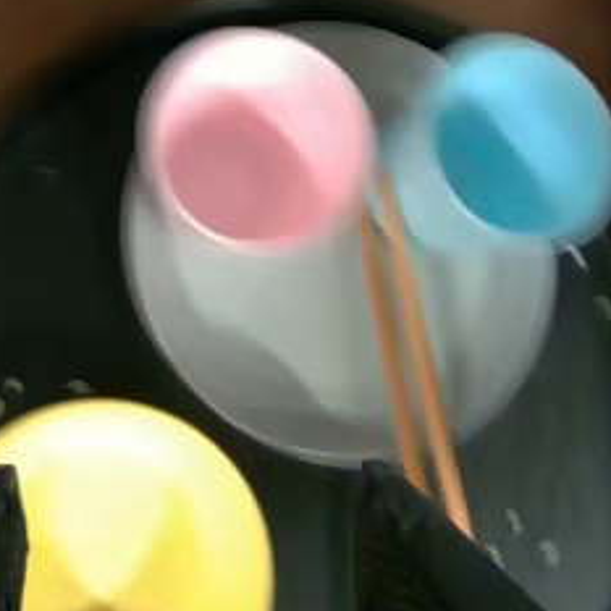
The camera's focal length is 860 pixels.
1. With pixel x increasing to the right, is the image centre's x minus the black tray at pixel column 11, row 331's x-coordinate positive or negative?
positive
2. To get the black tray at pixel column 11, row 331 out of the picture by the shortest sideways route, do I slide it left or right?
left
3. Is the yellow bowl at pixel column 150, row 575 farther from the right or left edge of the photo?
right
